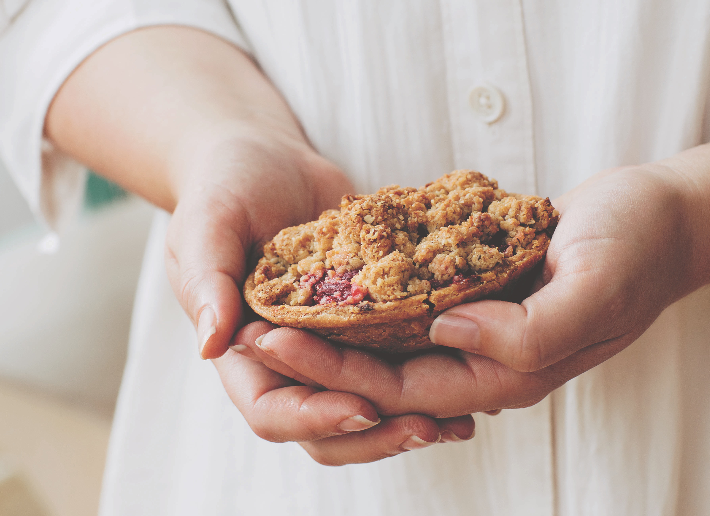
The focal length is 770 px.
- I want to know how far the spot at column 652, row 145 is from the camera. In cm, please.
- Around 32.8cm.
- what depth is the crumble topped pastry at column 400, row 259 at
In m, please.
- 0.261m.
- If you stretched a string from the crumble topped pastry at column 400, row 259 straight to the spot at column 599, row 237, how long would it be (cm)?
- roughly 6.7cm
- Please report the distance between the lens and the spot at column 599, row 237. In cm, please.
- Approximately 25.7cm.
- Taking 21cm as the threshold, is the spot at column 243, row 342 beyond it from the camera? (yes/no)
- Yes.
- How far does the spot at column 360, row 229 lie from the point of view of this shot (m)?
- Close to 0.273m.
